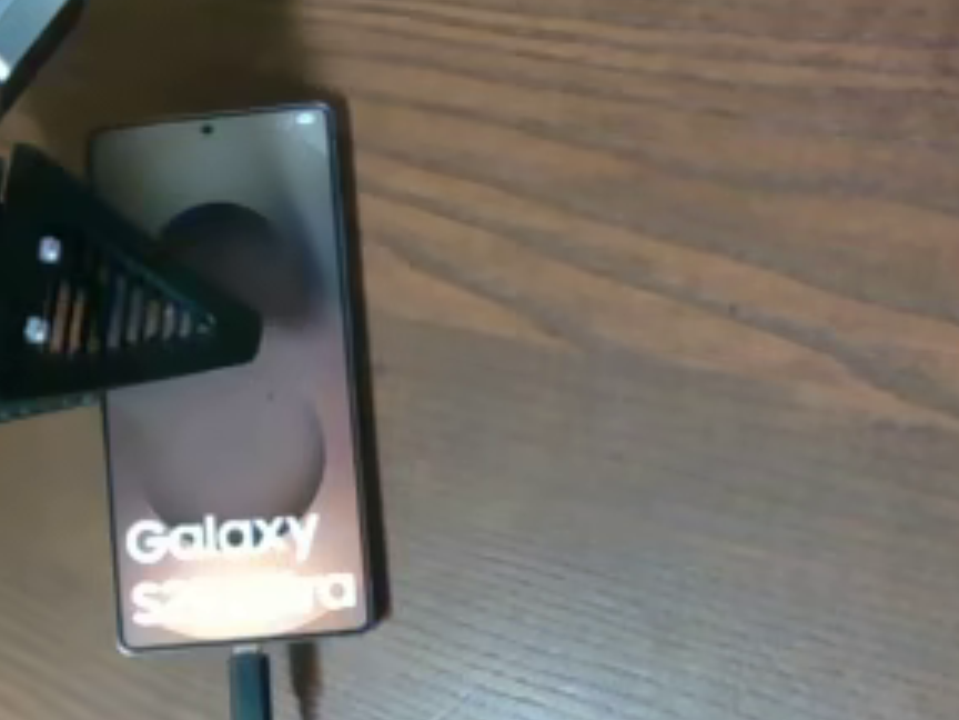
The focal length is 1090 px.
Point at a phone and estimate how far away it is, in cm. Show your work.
Pixel: (234, 441)
Endpoints: (214, 113), (250, 642)
Size in the image = sqrt((250 - 214)**2 + (642 - 113)**2) = 530 px
Physical size ~ 16.4 cm
Distance from the camera = focal length * physical size / size in the image = 1090 * 16.4 / 530 = 33.7 cm
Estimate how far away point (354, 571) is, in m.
0.320
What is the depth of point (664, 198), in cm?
29.0
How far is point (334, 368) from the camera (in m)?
0.322
